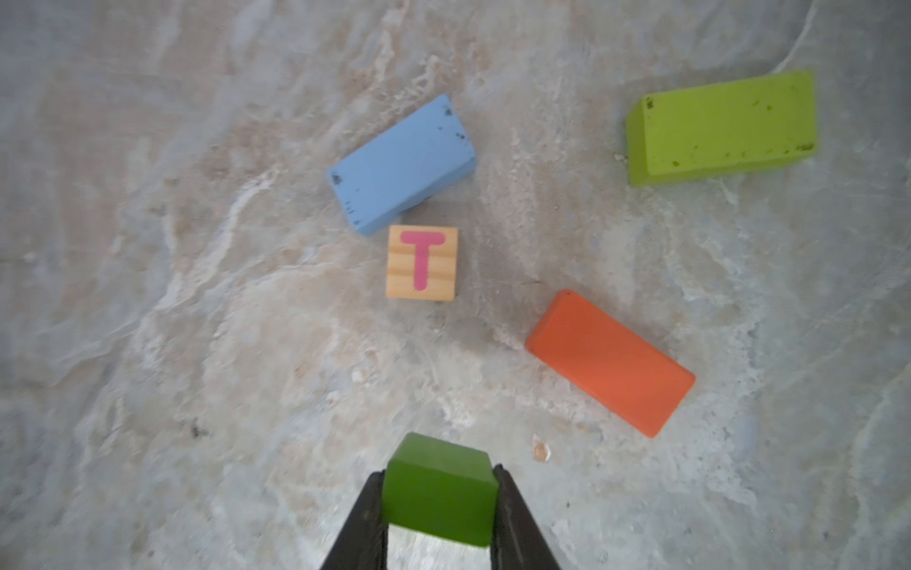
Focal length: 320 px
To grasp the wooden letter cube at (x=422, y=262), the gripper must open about 30 mm.
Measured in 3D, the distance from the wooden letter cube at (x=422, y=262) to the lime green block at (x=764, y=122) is 142 mm.
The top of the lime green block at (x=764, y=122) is 15 mm above the countertop.
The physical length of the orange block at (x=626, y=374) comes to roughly 63 mm.
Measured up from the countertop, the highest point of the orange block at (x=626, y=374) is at 16 mm.
